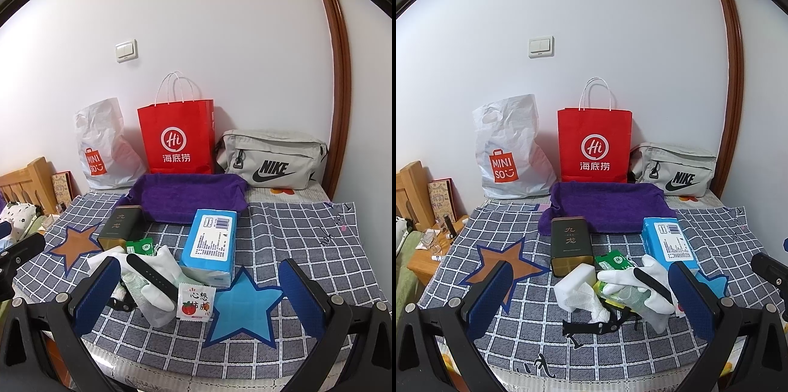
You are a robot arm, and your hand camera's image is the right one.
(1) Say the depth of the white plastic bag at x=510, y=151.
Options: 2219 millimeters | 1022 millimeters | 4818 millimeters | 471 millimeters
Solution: 471 millimeters
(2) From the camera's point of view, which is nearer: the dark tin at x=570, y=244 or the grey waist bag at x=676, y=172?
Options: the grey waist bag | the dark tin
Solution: the dark tin
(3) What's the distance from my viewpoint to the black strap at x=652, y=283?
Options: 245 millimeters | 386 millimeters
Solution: 245 millimeters
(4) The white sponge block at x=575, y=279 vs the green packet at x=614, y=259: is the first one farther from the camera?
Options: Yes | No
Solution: No
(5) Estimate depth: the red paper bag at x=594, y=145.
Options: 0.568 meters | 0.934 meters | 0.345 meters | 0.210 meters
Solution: 0.568 meters
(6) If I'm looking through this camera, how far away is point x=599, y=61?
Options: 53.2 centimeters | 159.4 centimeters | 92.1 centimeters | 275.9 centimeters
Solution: 53.2 centimeters
